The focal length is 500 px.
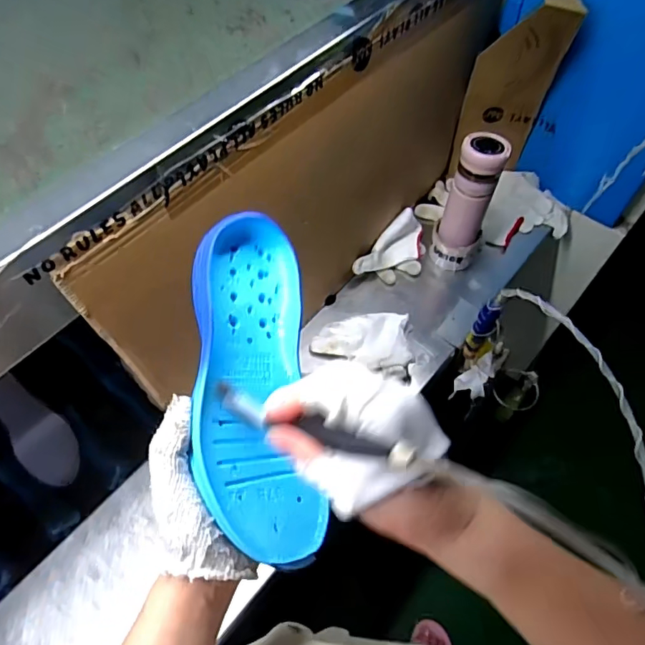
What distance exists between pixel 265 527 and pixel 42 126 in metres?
0.398

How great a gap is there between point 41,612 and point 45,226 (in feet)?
1.678

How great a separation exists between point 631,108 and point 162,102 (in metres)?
0.736

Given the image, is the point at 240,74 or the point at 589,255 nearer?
the point at 240,74

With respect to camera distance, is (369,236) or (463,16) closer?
(463,16)

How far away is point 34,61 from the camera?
500 millimetres

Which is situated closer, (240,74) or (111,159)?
(111,159)

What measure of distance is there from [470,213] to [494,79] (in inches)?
8.77

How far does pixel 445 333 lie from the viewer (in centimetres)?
83.3

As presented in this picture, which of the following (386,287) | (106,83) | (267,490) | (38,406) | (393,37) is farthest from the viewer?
(386,287)

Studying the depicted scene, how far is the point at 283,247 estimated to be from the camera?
41.0 centimetres

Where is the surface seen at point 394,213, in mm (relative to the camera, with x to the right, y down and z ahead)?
(128, -194, 891)

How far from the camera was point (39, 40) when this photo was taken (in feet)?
1.710

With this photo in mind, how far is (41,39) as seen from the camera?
52.2 centimetres

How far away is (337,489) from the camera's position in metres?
0.286

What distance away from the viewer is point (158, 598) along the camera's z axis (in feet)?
1.080

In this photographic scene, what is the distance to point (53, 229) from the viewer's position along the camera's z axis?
38.6cm

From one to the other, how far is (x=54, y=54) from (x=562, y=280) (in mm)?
1004

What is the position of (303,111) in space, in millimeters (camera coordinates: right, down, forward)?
(-20, -223, 526)

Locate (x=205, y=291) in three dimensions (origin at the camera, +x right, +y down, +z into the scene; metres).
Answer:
(-0.086, -0.023, 0.368)

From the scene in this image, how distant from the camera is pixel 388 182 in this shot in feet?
2.679

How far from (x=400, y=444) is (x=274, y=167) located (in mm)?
373

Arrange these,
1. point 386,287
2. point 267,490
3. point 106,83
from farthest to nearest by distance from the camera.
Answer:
point 386,287 → point 106,83 → point 267,490
